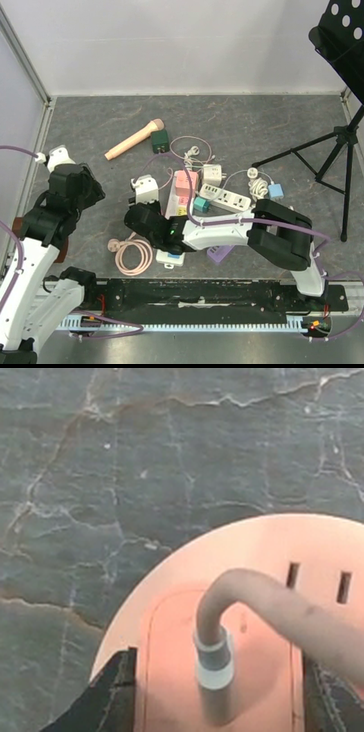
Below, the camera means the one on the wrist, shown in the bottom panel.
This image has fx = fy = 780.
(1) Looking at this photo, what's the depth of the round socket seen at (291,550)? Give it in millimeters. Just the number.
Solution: 190
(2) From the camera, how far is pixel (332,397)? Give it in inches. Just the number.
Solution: 9.0
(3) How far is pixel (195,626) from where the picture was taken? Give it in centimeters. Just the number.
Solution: 12.1
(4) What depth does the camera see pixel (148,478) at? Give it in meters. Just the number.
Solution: 0.233
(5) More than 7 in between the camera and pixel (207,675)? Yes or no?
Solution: No
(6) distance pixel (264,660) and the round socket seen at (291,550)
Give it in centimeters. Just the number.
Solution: 6.7
